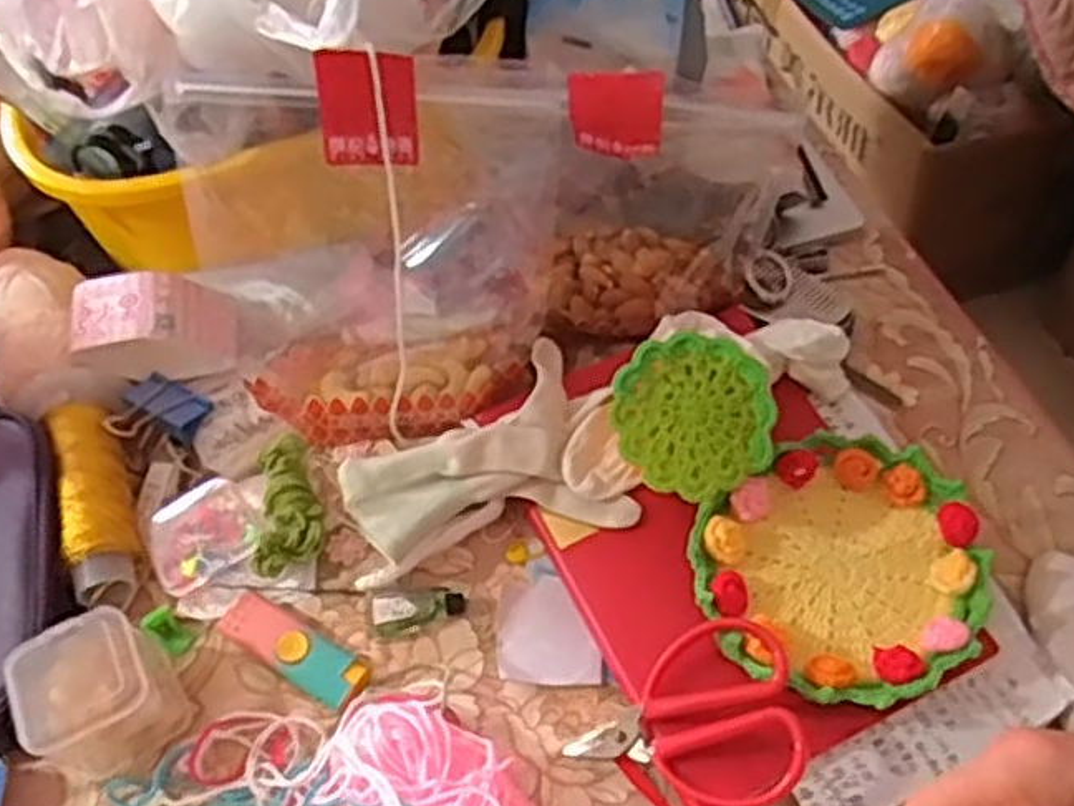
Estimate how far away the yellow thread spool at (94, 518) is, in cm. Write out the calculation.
Opposite edges: (83, 402), (109, 604)
Physical size ≈ 10.7 cm
Size in the image = √((109 − 83)² + (604 − 402)²) = 204 px
Focal length ≈ 1080 px
Distance from the camera = focal length × physical size ÷ size in the image = 1080 × 10.7 ÷ 204 = 56.6 cm
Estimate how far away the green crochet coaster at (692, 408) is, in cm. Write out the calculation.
Opposite edges: (693, 331), (693, 504)
Physical size ≈ 8.6 cm
Size in the image = 504 − 331 = 173 px
Distance from the camera = focal length × physical size ÷ size in the image = 1080 × 8.6 ÷ 173 = 53.7 cm
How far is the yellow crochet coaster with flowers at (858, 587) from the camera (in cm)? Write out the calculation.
Opposite edges: (689, 566), (992, 566)
Physical size ≈ 15.2 cm
Size in the image = 992 − 689 = 303 px
Distance from the camera = focal length × physical size ÷ size in the image = 1080 × 15.2 ÷ 303 = 54.2 cm
